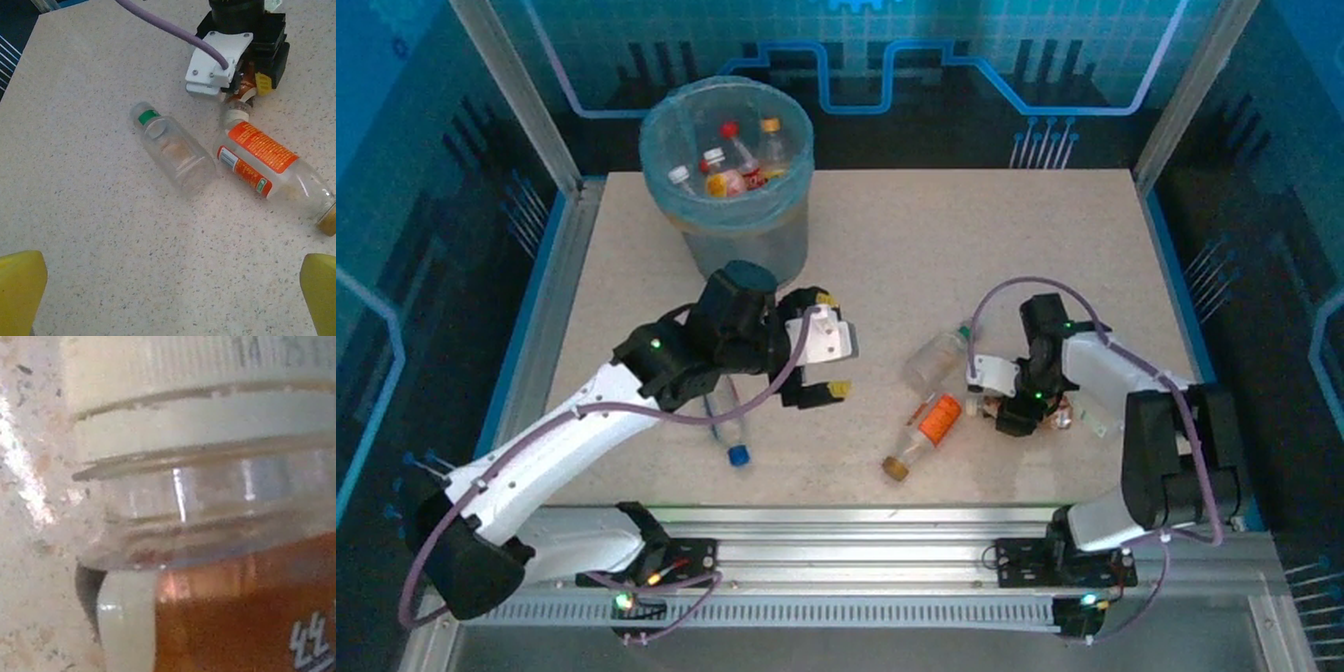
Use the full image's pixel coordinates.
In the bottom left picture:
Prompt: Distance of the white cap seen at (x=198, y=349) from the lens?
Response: ~66 mm

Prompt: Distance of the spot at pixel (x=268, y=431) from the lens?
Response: ~67 mm

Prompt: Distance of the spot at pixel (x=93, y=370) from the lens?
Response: ~70 mm

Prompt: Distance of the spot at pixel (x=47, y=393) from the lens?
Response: ~93 mm

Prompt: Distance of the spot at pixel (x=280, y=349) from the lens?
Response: ~67 mm

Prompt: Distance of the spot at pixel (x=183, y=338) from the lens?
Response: ~66 mm

